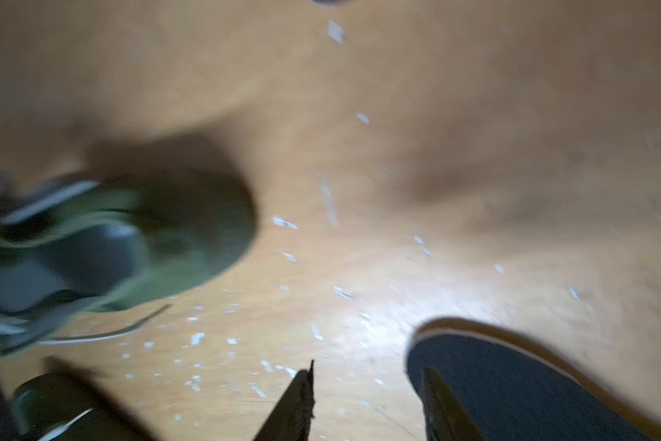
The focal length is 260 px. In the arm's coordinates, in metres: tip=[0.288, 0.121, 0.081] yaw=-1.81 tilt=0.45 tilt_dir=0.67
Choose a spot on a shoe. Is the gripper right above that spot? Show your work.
Shoe: at (544, 418)
Going straight down, the gripper lands at: (401, 301)
Offset right in the image ≈ 0.079 m
Offset up in the image ≈ -0.048 m
Image right, in the arm's axes = (cos(yaw), sin(yaw)) = (cos(-1.81), sin(-1.81)) = (-0.237, -0.972)
Image up, in the arm's axes = (-sin(yaw), cos(yaw)) = (0.972, -0.237)
Move = offset right * image right + offset up * image up = 0.079 * (-0.237, -0.972) + (-0.048) * (0.972, -0.237) = (-0.065, -0.065) m
New position = tip + move = (0.288, 0.121) + (-0.065, -0.065) = (0.223, 0.056) m
Length of the move = sqrt((-0.065)^2 + (-0.065)^2) = 0.092 m
Lined up (within 0.02 m)? 0.092 >= 0.02, so no
